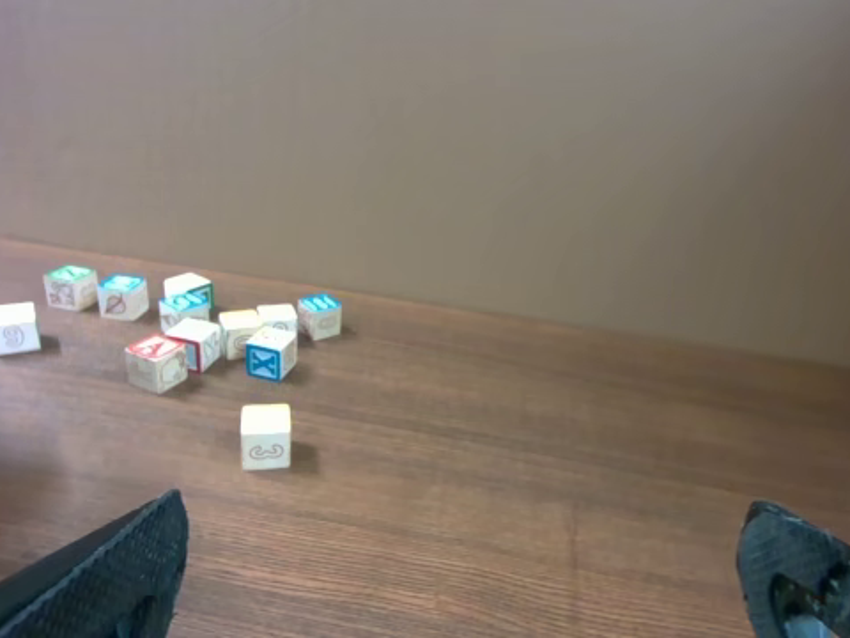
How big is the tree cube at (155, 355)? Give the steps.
Actual span ≈ 4.3 cm
Edge pixels: (155, 335), (155, 392)
Apparent span = 392 - 335 = 57 px
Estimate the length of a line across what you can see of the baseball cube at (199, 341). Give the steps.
Actual span ≈ 4.1 cm
Edge pixels: (184, 320), (213, 360)
Apparent span = √((213 - 184)² + (360 - 320)²) = 49 px
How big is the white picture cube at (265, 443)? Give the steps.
Actual span ≈ 4.0 cm
Edge pixels: (265, 404), (265, 468)
Apparent span = 468 - 404 = 64 px
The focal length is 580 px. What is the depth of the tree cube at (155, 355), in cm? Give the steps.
Distance = focal length × actual span / apparent span = 580 × 4.3 / 57 = 43.8 cm
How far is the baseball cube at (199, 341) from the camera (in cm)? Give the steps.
Distance = focal length × actual span / apparent span = 580 × 4.1 / 49 = 48.5 cm
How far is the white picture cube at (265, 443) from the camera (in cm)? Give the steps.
Distance = focal length × actual span / apparent span = 580 × 4.0 / 64 = 36.2 cm
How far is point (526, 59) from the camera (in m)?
0.54
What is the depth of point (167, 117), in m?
0.58
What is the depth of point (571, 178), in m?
0.58
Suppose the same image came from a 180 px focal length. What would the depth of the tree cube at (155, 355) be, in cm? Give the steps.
Distance = focal length × actual span / apparent span = 180 × 4.3 / 57 = 13.6 cm
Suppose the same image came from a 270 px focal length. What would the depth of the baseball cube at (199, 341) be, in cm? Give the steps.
Distance = focal length × actual span / apparent span = 270 × 4.1 / 49 = 22.6 cm
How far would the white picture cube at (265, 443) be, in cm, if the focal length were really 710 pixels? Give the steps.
Distance = focal length × actual span / apparent span = 710 × 4.0 / 64 = 44.4 cm
